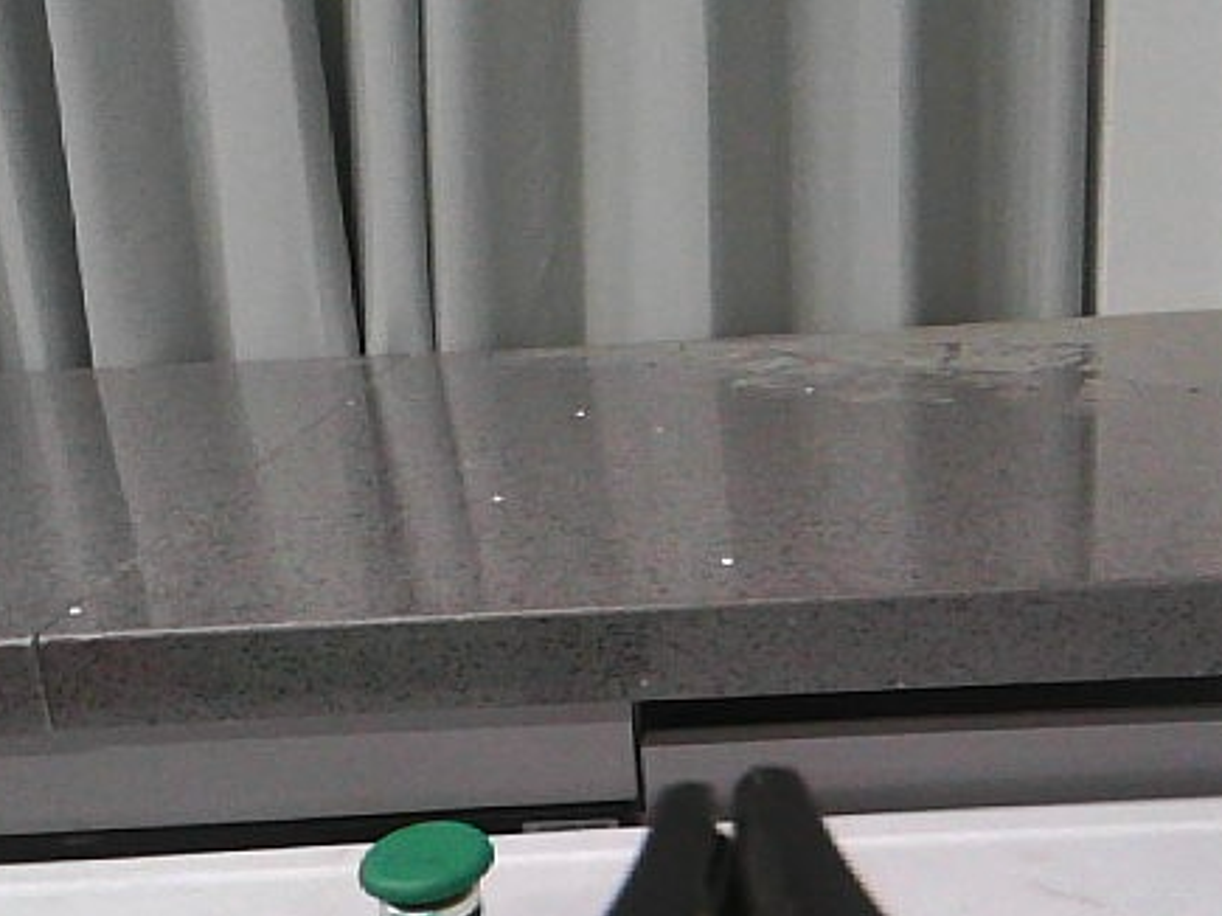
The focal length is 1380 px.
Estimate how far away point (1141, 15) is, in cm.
106.8
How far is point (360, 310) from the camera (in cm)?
114.0
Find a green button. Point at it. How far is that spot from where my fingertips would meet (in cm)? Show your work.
Where the fingertips would meet: at (751, 883), depth ≈ 11.7 cm
Green button: at (428, 861), depth ≈ 40.2 cm
Ahead = object depth − fingertip depth = 40.2 − 11.7 = 28.5 cm
Right of the fingertips ≈ -8.6 cm
Down from the fingertips ≈ 7.1 cm
Total distance = √(ahead² + right² + down²) = √(28.5² + (-8.6)² + 7.1²) = 30.6 cm
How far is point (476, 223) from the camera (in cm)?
110.2
